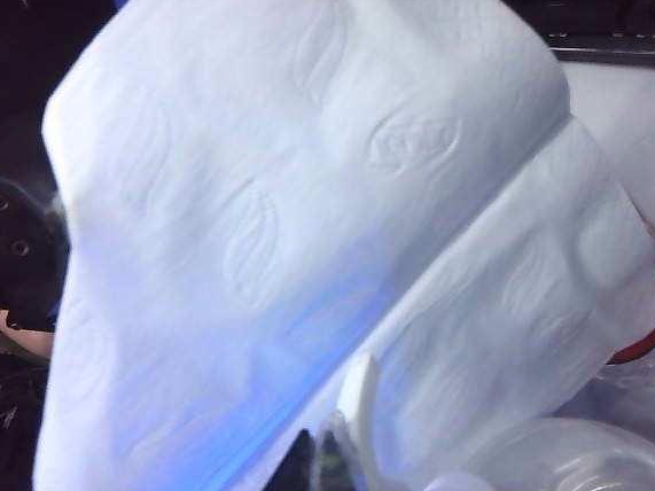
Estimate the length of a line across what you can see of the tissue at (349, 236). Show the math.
Actual size ≈ 13.8 cm
Opposite edges: (70, 236), (648, 236)
Size in pixels = 648 - 70 = 578 px
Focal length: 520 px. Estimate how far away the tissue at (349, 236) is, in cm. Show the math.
Depth = focal length · actual size / size in pixels = 520 · 13.8 / 578 = 12.4 cm
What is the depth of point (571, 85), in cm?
35.0
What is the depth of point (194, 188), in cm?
12.0
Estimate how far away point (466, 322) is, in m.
0.127
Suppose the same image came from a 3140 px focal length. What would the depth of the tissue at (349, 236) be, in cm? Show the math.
Depth = focal length · actual size / size in pixels = 3140 · 13.8 / 578 = 75.0 cm
